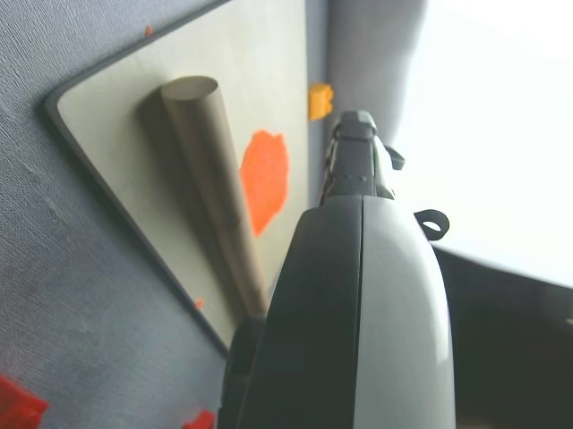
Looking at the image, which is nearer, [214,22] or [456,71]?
[214,22]

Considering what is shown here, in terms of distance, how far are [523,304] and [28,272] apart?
0.687 meters

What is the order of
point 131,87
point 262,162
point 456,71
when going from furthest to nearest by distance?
point 456,71 > point 262,162 > point 131,87

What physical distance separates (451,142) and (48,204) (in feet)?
1.445

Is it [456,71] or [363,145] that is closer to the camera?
[363,145]

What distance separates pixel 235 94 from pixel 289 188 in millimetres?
150

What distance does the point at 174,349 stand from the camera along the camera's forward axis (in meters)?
0.210

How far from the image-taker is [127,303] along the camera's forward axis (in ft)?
0.515

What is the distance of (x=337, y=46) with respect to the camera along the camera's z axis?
343 mm

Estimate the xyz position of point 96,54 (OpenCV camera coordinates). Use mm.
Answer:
(-83, -66, 109)

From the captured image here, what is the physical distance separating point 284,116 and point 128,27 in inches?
6.40

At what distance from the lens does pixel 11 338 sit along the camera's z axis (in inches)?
4.10

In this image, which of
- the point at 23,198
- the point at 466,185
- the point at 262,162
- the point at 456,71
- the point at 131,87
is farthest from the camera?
the point at 466,185

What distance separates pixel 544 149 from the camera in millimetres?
380

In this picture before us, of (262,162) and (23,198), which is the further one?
(262,162)

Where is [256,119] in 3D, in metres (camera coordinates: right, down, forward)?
(-0.041, -0.082, 0.224)

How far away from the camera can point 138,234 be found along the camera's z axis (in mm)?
147

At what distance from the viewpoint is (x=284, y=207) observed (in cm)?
33.3

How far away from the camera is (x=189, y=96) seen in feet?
0.418

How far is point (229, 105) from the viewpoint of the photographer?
0.613 ft

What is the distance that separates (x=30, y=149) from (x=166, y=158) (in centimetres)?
5.7

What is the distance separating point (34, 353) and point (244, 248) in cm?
12.6

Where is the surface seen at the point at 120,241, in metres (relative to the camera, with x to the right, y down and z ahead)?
(-0.094, 0.008, 0.143)
